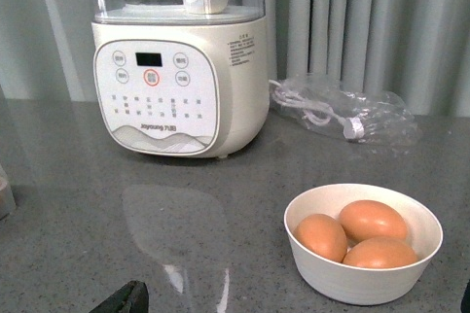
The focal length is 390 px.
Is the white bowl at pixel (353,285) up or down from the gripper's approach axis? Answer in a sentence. Move down.
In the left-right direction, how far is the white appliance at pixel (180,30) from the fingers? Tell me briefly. Roughly 9.9 cm left.
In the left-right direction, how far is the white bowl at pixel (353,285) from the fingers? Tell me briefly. Roughly 5.1 cm right.
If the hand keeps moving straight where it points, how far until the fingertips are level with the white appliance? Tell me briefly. About 36.3 cm, forward only.
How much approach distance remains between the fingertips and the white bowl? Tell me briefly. Around 12.5 cm forward.
